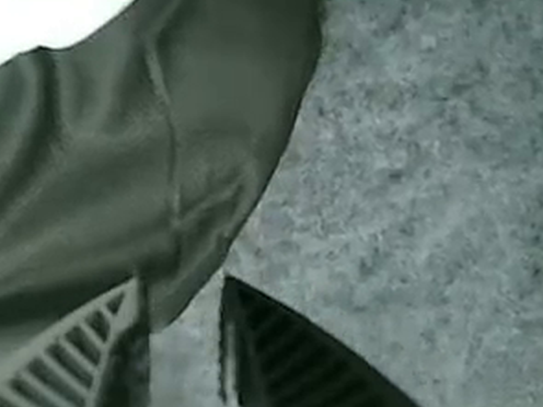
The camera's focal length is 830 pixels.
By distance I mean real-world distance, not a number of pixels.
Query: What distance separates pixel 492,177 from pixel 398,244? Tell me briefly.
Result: About 29 millimetres, straight-line.
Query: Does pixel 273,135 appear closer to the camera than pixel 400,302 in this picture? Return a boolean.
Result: True
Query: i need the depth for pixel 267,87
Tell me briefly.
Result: 176 millimetres from the camera.
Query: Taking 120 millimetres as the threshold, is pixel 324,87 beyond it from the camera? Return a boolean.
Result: True
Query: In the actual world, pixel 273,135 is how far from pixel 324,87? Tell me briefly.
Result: The distance is about 27 millimetres.
